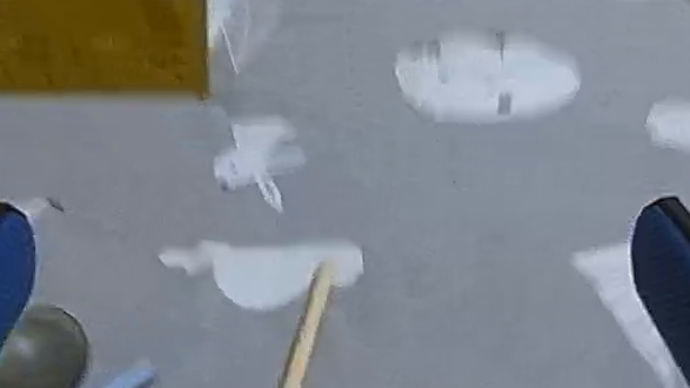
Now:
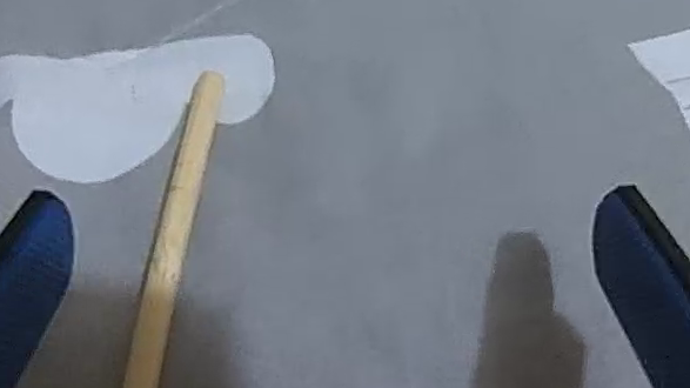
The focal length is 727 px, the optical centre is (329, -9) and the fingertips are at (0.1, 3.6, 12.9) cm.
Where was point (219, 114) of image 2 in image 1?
[332, 282]
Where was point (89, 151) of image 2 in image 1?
[258, 293]
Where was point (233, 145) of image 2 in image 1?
[339, 295]
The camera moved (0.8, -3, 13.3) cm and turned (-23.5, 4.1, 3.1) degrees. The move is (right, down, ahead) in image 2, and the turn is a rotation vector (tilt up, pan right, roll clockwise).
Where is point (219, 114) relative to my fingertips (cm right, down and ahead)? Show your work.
Match in image 1: (332, 282)
Lens distortion: too large to triangulate
Depth by eye ~ 15.3 cm
Right of the camera = (x - centre x) * depth / focal length = (219 - 329) * 15.3 / 727 = -2.3 cm
Down from the camera = (y - centre y) * depth / focal length = (114 - (-9)) * 15.3 / 727 = 2.6 cm
Offset = (right, down, depth) - fingertips = (-2.3, 2.6, 15.3) - (0.1, 3.6, 12.9) = (-2.4, -1.0, 2.4) cm
Would closing now pinch that exact spot? no
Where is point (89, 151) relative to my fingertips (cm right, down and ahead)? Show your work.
Match in image 1: (258, 293)
Lens distortion: too large to triangulate
Depth by eye ~ 14.5 cm
Right of the camera ~ -5.1 cm
Down from the camera ~ 3.4 cm
Offset = (right, down, depth) - fingertips = (-5.1, 3.4, 14.5) - (0.1, 3.6, 12.9) = (-5.2, -0.2, 1.6) cm
Would closing now pinch that exact spot? no
